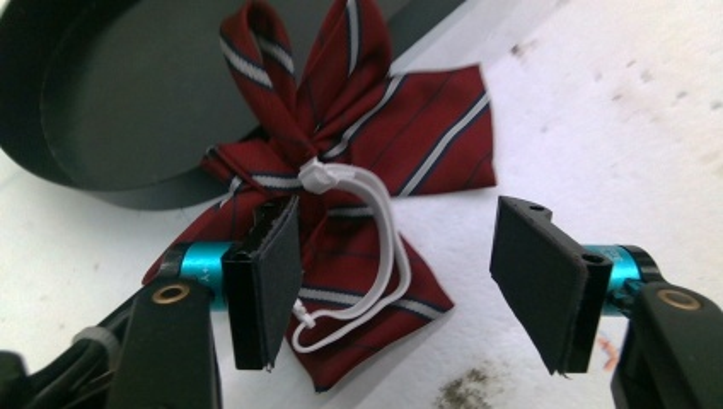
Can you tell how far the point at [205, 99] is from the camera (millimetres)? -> 187 millimetres.
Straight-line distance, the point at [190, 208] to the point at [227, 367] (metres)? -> 0.073 metres.
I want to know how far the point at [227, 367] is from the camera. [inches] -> 5.8 inches.
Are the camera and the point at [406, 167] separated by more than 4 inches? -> Yes.
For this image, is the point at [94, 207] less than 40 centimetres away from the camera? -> Yes.
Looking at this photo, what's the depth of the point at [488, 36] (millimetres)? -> 184 millimetres.
